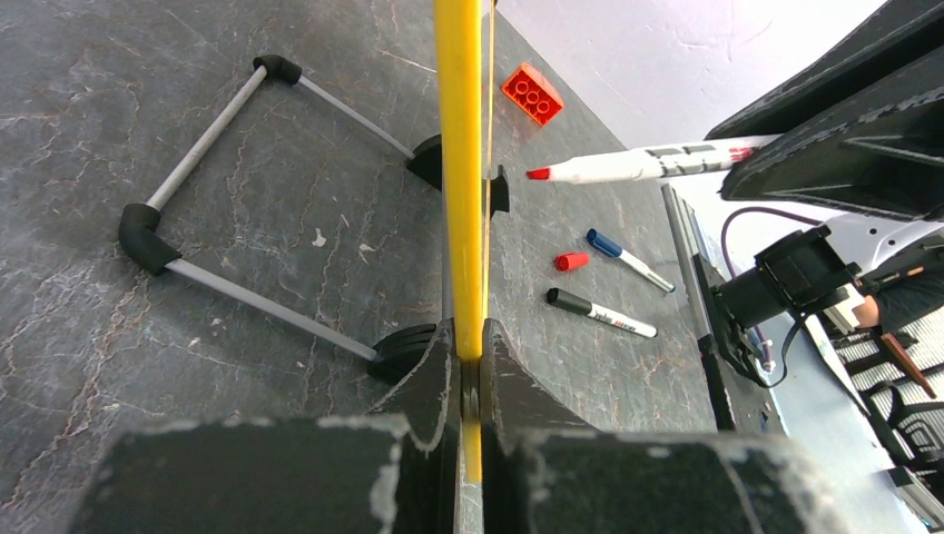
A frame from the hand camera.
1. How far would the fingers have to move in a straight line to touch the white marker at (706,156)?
about 90 mm
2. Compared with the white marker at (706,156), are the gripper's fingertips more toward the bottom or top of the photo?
bottom
